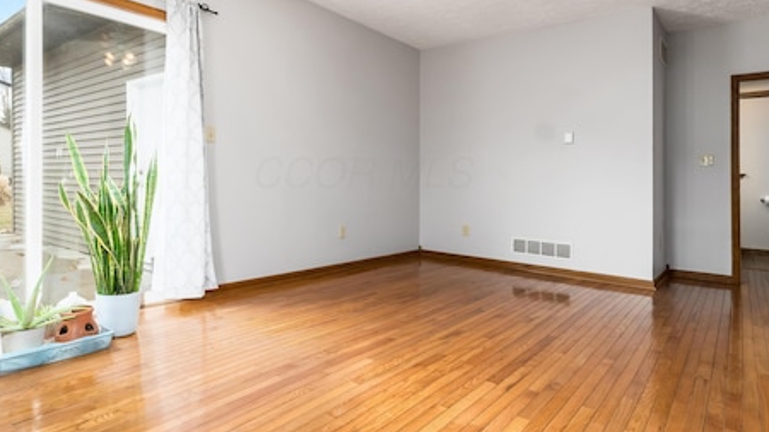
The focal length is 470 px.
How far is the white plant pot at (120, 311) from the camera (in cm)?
293.2
